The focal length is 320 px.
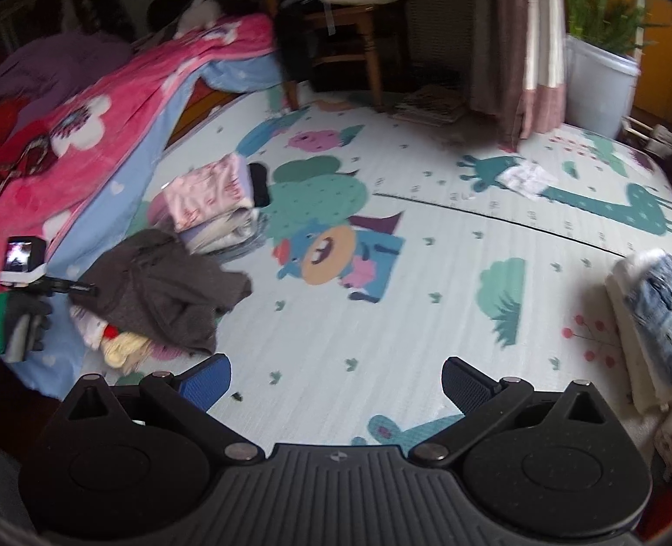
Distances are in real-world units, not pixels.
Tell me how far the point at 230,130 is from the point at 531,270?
39.46 inches

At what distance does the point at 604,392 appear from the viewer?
392 mm

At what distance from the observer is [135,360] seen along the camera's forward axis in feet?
1.881

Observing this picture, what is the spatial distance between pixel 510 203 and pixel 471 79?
1.500ft

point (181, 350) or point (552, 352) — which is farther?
point (181, 350)

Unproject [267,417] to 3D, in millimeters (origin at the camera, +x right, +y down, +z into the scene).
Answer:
(-116, 242, 494)

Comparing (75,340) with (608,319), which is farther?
(75,340)

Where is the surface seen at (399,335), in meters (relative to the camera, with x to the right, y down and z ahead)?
(0.111, 0.109, 0.548)

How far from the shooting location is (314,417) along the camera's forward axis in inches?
19.05

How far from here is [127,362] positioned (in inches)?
22.04

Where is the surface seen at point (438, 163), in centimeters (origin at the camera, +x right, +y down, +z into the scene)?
(28.5, -31.0, 83.7)

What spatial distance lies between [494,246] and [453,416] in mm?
371

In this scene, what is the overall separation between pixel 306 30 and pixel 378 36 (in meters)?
0.349

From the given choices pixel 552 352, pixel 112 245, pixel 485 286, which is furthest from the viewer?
pixel 112 245

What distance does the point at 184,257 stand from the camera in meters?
0.637

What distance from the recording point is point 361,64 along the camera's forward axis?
1.233 meters

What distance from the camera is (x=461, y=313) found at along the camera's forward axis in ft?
1.813

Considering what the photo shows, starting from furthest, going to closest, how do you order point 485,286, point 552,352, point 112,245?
point 112,245 > point 485,286 > point 552,352

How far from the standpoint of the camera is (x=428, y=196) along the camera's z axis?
0.755 m

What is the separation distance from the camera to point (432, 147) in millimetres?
892

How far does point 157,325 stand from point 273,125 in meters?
0.912

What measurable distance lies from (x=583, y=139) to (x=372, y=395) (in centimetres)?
114.7

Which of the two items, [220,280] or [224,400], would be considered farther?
[220,280]
